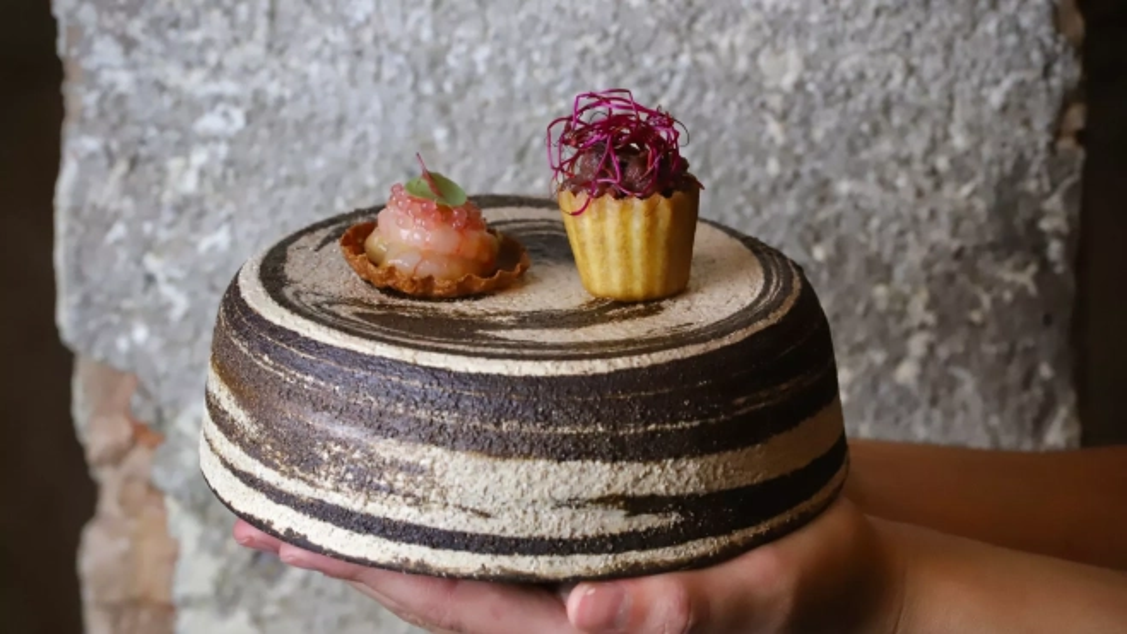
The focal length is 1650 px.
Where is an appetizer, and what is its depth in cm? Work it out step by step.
Location: (625, 195)
Edge pixels: (599, 93), (650, 298)
Apparent size = sqrt((650 - 599)^2 + (298 - 93)^2) = 211 px
Physical size: about 5.4 cm
Distance from the camera = focal length * physical size / apparent size = 1650 * 5.4 / 211 = 42.2 cm
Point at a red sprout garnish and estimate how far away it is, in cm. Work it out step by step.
Location: (614, 139)
Edge pixels: (548, 137), (686, 161)
Apparent size = sqrt((686 - 548)^2 + (161 - 137)^2) = 140 px
Physical size: about 3.7 cm
Distance from the camera = focal length * physical size / apparent size = 1650 * 3.7 / 140 = 43.6 cm
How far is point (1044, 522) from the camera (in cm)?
51.2
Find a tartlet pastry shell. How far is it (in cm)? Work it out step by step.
Location: (431, 284)
Edge pixels: (344, 258), (522, 274)
Apparent size = sqrt((522 - 344)^2 + (274 - 258)^2) = 179 px
Physical size: about 4.7 cm
Distance from the camera = focal length * physical size / apparent size = 1650 * 4.7 / 179 = 43.3 cm
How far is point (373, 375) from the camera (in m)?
0.384
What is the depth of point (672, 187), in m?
0.424
